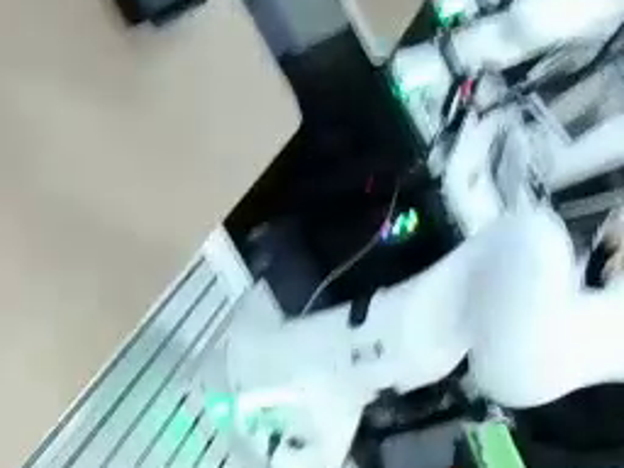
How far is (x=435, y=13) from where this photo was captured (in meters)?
2.522

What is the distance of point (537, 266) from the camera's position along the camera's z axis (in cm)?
82.4

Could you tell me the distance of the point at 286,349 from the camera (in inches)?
37.90

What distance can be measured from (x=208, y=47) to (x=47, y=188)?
348 mm

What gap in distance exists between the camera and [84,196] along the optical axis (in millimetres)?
661

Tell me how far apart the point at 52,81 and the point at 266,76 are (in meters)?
0.392

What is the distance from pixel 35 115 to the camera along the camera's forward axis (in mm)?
638

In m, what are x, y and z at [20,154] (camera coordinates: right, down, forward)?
(-0.209, -0.057, 0.609)

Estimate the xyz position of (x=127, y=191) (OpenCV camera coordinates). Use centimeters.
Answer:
(-15.1, -3.5, 71.4)

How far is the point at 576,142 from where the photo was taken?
10.887 ft

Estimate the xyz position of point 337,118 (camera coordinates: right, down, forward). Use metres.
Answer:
(0.063, -0.271, 2.068)

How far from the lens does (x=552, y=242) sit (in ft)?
2.878

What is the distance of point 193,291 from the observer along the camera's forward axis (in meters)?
0.991

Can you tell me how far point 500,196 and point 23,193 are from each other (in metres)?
1.841

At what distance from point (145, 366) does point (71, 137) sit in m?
0.301

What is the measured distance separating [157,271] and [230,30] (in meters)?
0.376

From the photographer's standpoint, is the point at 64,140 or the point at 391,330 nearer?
the point at 64,140

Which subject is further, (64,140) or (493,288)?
(493,288)

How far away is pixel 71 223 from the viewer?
63.9cm

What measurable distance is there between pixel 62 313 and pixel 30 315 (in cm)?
3.3
